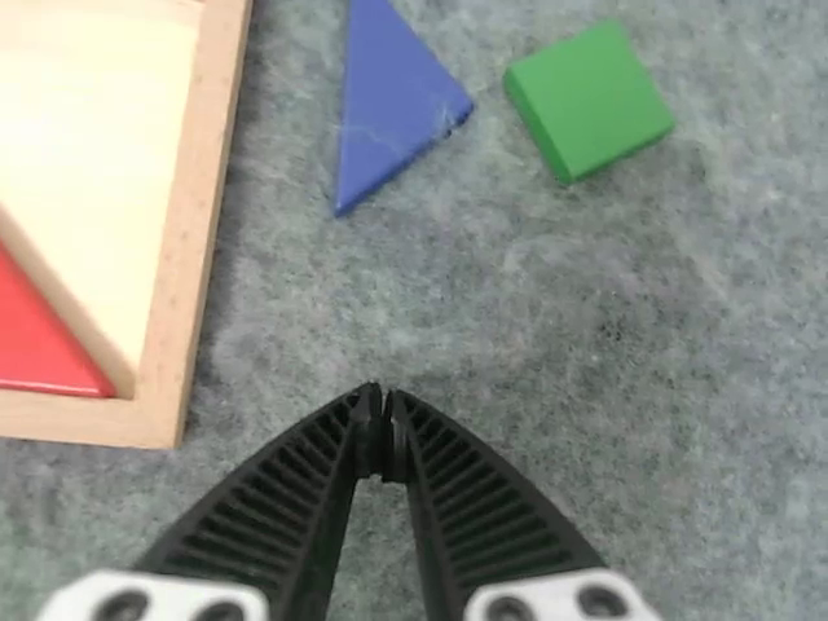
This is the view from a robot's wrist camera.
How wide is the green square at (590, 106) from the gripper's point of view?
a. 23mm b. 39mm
b

